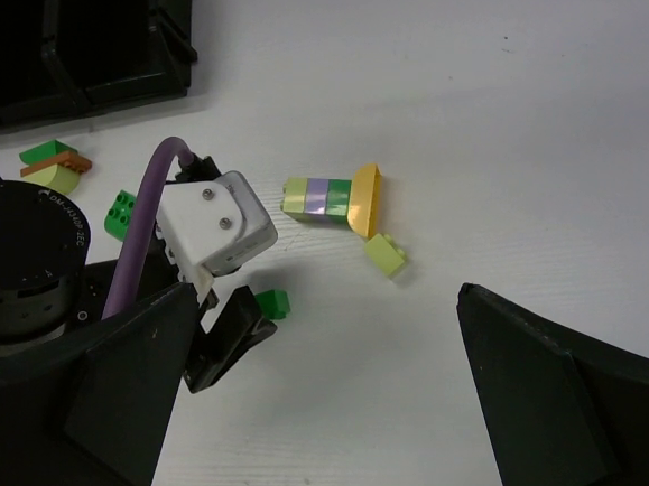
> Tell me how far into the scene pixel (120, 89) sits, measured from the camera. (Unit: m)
About 0.438 m.
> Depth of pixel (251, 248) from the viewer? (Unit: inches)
About 9.2 in.
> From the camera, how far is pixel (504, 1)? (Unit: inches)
About 15.4 in.
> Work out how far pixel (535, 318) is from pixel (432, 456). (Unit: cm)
About 28.2 cm.
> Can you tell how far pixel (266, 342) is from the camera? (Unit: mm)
About 394 mm.
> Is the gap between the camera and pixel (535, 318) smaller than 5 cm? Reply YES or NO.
NO.
